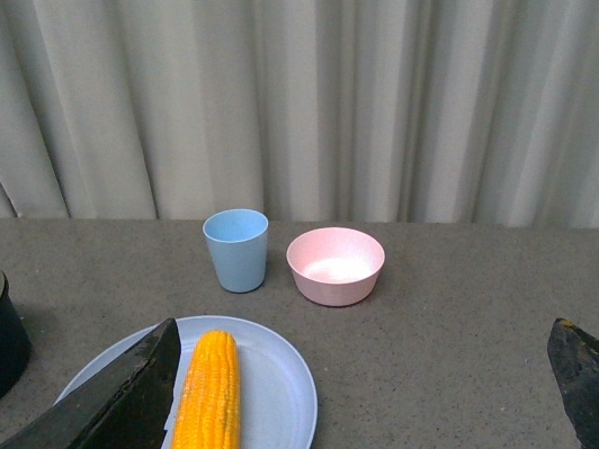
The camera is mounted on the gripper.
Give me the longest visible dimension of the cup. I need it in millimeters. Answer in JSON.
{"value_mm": 104}
